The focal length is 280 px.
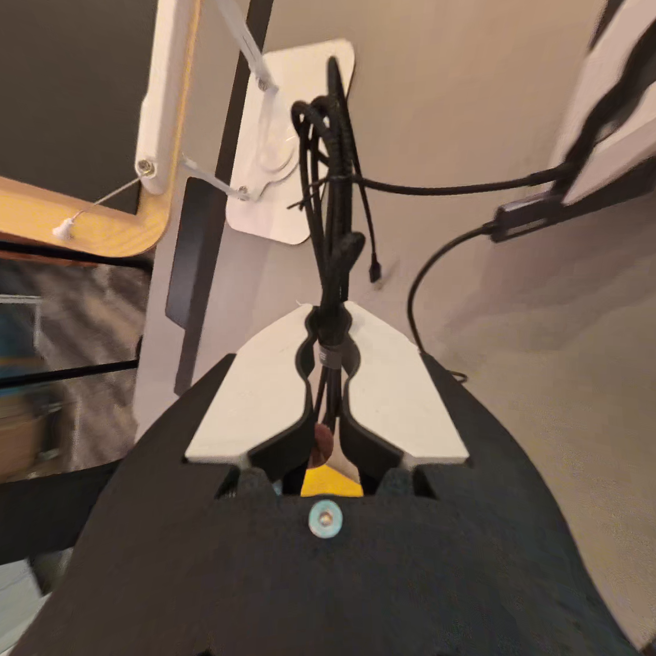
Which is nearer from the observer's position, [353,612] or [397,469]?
[353,612]

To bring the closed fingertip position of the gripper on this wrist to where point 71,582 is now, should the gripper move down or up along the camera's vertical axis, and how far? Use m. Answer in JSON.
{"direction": "down", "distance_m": 0.052}

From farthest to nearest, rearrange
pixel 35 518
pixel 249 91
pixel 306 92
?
pixel 35 518 > pixel 249 91 > pixel 306 92

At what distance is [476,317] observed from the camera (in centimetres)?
25.5

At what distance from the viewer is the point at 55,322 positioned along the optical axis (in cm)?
286.8

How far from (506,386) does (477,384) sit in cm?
2.3

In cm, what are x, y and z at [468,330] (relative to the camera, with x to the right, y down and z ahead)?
(13.2, 0.3, 25.8)

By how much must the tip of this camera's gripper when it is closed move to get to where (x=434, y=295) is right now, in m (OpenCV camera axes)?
(0.105, -0.022, 0.130)

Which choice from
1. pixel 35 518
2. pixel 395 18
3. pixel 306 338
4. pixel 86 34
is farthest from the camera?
pixel 35 518

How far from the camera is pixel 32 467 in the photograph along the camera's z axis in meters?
2.961

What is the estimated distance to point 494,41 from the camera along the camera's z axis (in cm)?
23.7

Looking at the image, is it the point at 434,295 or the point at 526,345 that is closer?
the point at 526,345

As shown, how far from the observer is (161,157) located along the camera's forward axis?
211 millimetres

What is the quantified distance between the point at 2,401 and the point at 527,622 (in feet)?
14.200

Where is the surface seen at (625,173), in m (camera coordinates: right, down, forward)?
(0.166, -0.086, 0.154)

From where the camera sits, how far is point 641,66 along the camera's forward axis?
0.132 meters

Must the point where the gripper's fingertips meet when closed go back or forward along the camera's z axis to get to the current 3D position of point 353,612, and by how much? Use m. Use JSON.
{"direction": "back", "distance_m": 0.103}

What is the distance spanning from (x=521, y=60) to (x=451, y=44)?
67 mm

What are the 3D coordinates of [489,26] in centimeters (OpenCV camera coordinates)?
(14.0, -26.0, 23.8)

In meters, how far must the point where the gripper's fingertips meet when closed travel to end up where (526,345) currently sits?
0.195

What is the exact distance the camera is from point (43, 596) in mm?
3411

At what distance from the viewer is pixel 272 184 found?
36.9 cm

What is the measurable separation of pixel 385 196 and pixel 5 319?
18.960 ft

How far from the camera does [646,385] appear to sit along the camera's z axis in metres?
0.199

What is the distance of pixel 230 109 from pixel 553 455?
573 millimetres

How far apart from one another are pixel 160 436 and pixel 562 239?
292 mm

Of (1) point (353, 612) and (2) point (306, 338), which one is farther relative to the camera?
(2) point (306, 338)
